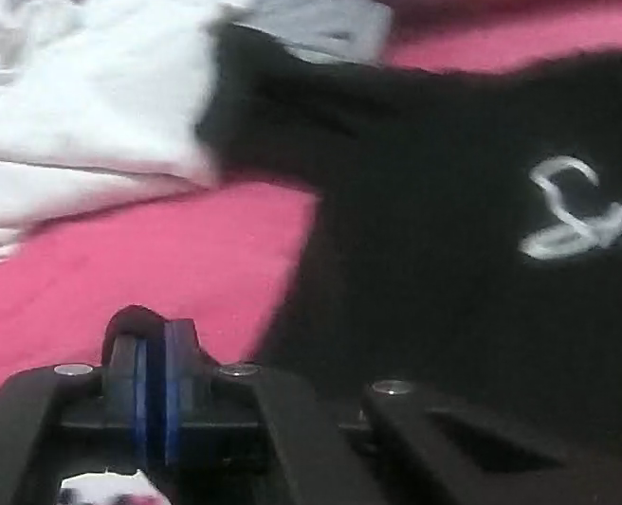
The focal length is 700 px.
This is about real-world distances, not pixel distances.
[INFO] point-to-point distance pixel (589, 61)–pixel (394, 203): 20.8 cm
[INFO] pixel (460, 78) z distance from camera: 51.8 cm
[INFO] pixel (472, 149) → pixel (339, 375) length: 20.1 cm
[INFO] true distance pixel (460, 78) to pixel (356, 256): 21.4 cm
